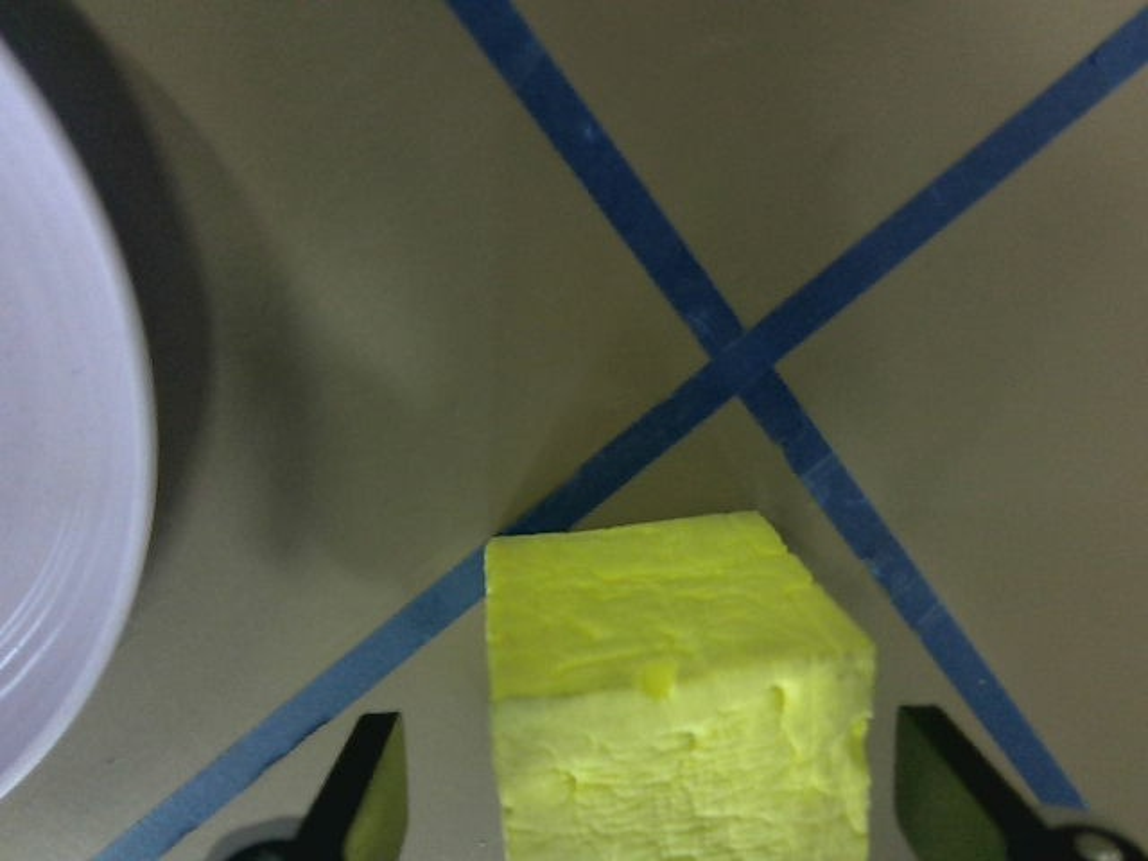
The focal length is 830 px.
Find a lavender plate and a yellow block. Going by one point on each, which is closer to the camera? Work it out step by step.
Lavender plate: at (61, 540), depth ≈ 15.9 cm
Yellow block: at (671, 711), depth ≈ 13.0 cm
Depths: 13.0 < 15.9
Closer to the camera: yellow block
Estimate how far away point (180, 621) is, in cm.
17.6
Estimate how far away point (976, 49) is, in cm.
17.0
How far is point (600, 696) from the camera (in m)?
0.13
